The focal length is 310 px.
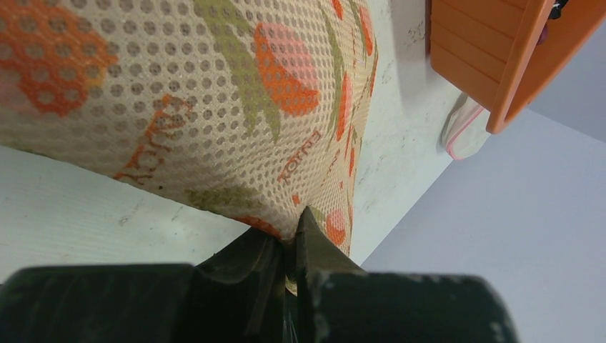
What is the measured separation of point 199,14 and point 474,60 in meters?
0.288

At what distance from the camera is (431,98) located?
0.433 metres

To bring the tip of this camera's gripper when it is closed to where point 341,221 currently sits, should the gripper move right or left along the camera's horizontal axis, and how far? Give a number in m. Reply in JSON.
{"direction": "right", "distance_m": 0.029}

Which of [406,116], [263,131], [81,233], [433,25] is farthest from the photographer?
[406,116]

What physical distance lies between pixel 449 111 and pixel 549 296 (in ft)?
1.504

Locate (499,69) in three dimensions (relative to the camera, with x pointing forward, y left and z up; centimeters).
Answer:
(25.7, -16.7, 8.9)

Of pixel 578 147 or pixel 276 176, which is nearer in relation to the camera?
pixel 276 176

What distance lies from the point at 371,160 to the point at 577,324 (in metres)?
0.580

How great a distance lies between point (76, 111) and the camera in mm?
57

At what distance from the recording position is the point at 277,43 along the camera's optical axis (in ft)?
0.278

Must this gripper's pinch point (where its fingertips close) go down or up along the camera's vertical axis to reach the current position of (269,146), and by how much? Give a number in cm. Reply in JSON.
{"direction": "up", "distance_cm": 2.5}

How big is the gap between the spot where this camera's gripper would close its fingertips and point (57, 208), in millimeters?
128

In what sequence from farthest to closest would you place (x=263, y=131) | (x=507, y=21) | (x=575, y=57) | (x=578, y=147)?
(x=578, y=147) > (x=575, y=57) > (x=507, y=21) > (x=263, y=131)

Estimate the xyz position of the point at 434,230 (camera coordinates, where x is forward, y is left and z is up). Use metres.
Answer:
(0.756, -0.326, -0.135)

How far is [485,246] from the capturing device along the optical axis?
707 mm

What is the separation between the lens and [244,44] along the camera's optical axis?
0.077m

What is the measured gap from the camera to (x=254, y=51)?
79mm

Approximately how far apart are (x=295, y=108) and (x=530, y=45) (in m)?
0.220

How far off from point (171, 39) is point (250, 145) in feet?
0.104

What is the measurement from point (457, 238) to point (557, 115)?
0.391m

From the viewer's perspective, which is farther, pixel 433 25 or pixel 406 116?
pixel 406 116

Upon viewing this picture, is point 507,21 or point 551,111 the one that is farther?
point 551,111

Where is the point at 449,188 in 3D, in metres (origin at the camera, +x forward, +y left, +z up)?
(0.785, -0.377, -0.033)

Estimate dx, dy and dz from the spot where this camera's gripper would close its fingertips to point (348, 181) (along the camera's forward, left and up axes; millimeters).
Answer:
(40, -34, 13)

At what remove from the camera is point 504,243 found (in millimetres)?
697

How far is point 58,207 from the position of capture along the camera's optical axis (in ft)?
0.543

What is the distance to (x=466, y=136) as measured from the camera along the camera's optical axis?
0.547 meters
